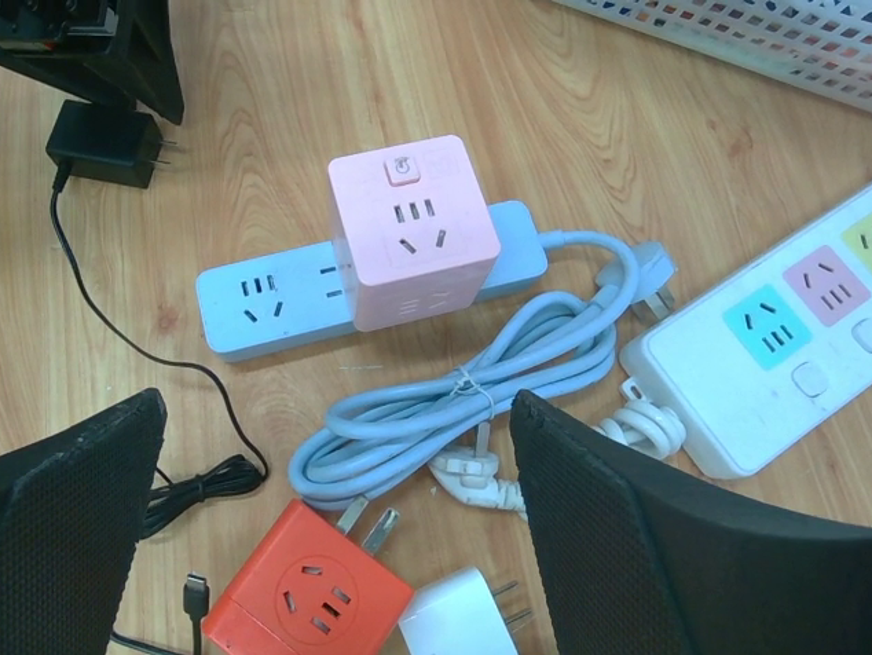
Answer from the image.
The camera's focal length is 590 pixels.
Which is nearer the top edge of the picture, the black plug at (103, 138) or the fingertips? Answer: the black plug at (103, 138)
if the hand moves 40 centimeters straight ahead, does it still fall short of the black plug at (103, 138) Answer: no
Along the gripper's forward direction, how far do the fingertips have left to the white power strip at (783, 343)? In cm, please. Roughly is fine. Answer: 10 centimeters
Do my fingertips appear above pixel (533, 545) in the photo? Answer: yes
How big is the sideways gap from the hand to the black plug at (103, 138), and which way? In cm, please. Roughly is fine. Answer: 13 centimeters to the left
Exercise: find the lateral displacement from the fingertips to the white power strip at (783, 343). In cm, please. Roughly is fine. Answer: 21 centimeters to the right
